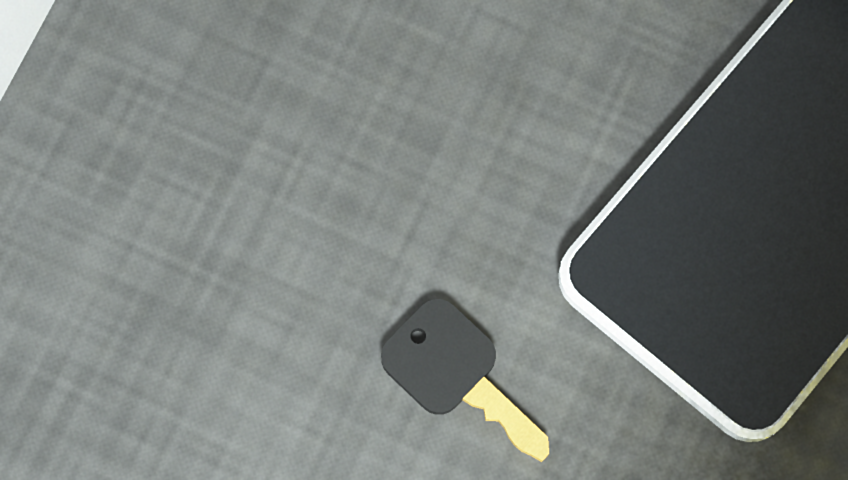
So how far away from us is the key at (455, 371) in this picture?
487 millimeters
What's the camera depth reading for the spot at pixel (345, 249)?
498 millimeters
What's the 3D distance the spot at pixel (722, 179) to the key at (455, 371)?
84 millimeters
Depth estimate for the spot at pixel (611, 366), please.
492 millimeters
the depth at the spot at pixel (414, 349)?
488 millimeters
Range to the spot at pixel (711, 94)?
501 millimeters
What is the distance between the camera and the spot at pixel (790, 72)?
503 millimeters
